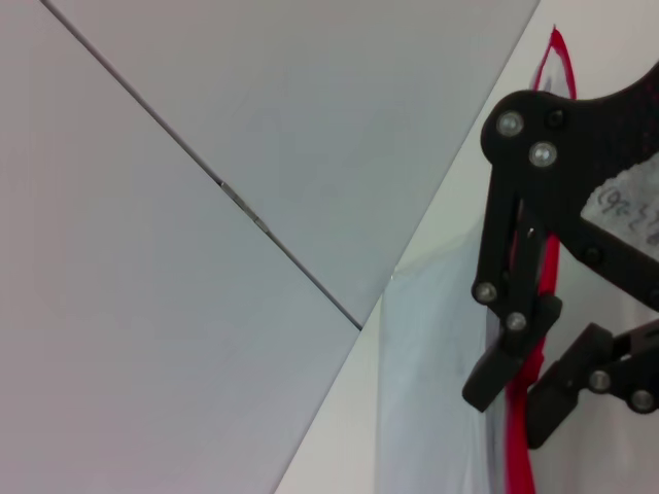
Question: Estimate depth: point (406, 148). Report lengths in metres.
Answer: ~0.504m

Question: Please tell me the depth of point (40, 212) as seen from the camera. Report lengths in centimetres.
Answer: ~31.4cm

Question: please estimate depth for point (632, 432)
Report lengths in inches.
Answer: ~12.7in

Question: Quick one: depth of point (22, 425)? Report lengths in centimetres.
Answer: ~31.7cm

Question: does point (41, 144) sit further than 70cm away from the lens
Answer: no

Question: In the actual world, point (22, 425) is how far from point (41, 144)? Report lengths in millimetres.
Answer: ~141mm

